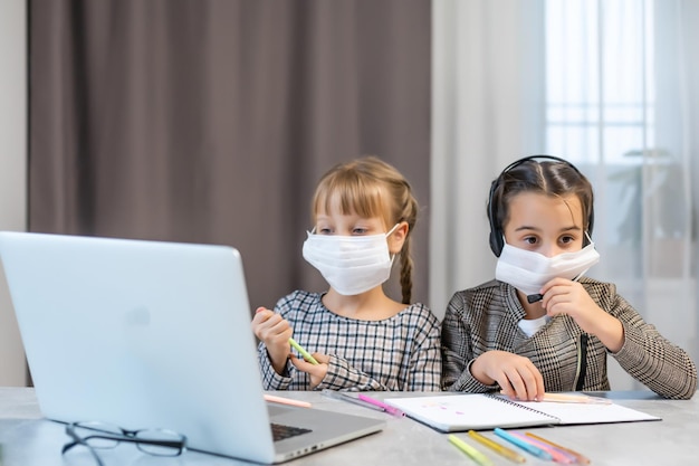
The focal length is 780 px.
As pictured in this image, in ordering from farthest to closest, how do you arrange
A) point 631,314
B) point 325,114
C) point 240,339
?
point 325,114 > point 631,314 > point 240,339

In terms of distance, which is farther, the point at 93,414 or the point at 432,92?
the point at 432,92

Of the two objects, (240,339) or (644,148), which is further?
(644,148)

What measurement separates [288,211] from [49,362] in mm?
1138

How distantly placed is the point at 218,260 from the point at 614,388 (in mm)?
1591

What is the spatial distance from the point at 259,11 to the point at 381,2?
1.05 ft

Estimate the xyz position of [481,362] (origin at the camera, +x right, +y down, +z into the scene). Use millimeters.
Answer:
(226, 222, 1330)

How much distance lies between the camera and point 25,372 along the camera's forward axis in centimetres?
204

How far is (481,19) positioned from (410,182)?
1.54 ft

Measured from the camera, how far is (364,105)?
6.74 ft

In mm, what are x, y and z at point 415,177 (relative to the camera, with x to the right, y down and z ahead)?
(173, -146, 2027)

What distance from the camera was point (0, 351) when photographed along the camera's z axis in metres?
1.93

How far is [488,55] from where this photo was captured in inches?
80.6

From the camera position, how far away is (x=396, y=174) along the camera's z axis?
5.64 ft

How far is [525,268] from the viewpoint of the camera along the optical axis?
1465 millimetres

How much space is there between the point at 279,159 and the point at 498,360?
98cm

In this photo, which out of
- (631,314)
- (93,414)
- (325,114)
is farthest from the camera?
(325,114)

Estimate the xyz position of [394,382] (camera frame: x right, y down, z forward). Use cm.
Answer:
(9, 30, 158)

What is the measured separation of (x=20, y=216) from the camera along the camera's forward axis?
202 cm

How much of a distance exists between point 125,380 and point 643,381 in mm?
877

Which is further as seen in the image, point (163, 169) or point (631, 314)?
point (163, 169)

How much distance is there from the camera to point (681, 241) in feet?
6.63

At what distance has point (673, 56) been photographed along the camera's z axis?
202cm
